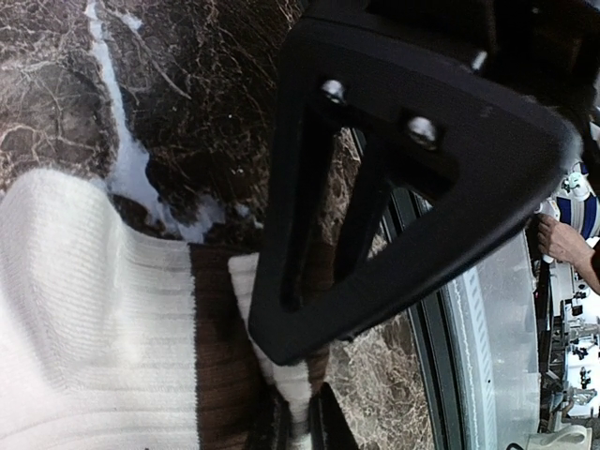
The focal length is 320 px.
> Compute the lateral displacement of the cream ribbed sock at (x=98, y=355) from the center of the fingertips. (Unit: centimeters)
left: 4.8
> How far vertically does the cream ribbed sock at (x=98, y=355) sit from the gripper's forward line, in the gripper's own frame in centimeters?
up: 3.4
